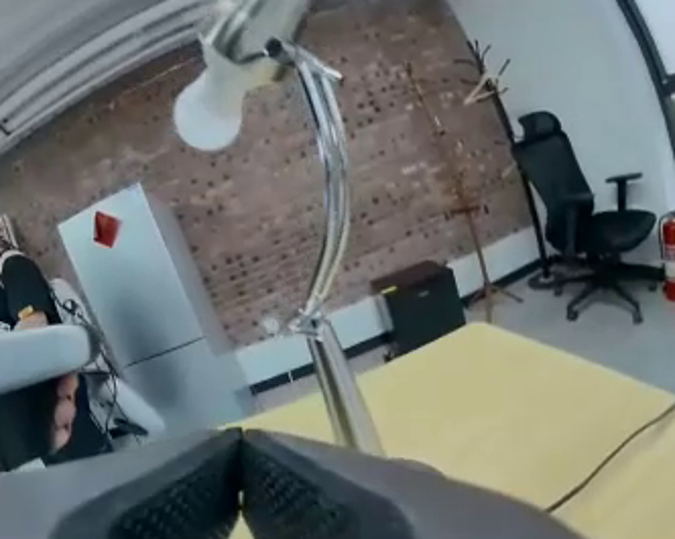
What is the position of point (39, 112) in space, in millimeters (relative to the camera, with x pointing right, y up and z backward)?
(-1924, 1126, -1293)

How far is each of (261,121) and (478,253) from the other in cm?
166.8

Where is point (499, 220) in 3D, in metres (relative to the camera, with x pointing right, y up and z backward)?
(1.279, 0.377, -2.389)

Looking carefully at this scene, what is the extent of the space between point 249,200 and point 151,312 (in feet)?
3.222

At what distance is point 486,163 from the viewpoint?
2.318 meters

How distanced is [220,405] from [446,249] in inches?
73.34

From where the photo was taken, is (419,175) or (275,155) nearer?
(275,155)

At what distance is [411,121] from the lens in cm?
214.0

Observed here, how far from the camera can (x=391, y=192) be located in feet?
7.071

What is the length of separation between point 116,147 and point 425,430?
230.6cm

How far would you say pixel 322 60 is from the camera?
6.370 ft

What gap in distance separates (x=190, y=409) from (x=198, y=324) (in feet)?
1.659

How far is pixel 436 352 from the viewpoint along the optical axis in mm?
584

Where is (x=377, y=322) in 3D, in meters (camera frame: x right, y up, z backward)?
(0.290, -0.376, -2.222)

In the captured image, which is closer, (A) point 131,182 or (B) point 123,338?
(B) point 123,338

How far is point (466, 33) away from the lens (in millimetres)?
2168

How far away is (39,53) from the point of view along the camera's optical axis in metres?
1.185

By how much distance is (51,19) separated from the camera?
3.401ft

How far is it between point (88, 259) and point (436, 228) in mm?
2236

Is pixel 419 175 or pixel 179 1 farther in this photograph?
pixel 419 175

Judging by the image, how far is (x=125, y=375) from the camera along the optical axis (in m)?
1.298
